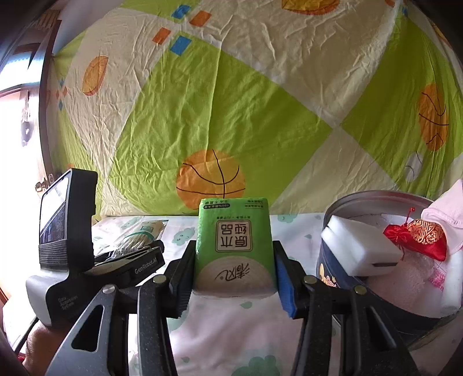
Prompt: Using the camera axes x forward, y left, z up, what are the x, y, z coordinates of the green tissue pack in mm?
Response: (97, 0, -36)

